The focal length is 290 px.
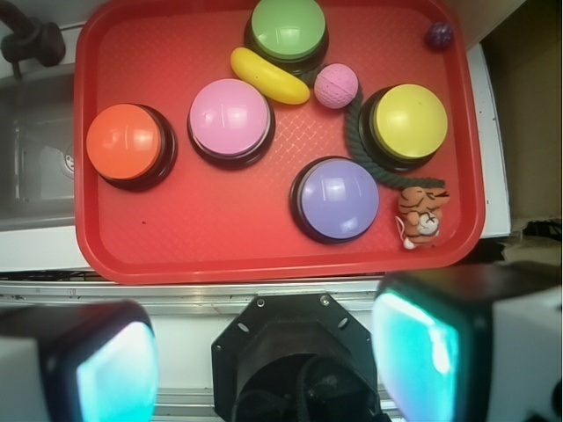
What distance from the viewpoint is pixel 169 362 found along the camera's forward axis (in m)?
0.289

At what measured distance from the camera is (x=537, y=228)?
28.5 cm

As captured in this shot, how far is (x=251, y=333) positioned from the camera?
0.273 m

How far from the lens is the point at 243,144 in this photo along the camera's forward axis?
265 millimetres

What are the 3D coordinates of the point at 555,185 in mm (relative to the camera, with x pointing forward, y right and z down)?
(260, 288, -30)

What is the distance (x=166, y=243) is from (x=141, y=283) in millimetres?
47

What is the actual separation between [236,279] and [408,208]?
179 mm

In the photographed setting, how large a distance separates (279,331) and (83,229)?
0.717 feet

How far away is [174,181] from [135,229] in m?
0.065

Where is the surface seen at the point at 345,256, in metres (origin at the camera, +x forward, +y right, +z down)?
(0.294, 0.079, 0.042)

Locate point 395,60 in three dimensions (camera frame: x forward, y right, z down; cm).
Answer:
(30.0, 13.7, -16.6)

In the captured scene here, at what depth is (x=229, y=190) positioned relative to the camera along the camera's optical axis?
0.983 ft

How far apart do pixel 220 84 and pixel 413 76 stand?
0.205 m

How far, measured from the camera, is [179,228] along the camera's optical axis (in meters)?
0.299

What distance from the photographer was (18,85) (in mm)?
305

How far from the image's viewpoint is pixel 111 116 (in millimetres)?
264

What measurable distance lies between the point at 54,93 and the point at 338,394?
404mm

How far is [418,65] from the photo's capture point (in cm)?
30.0
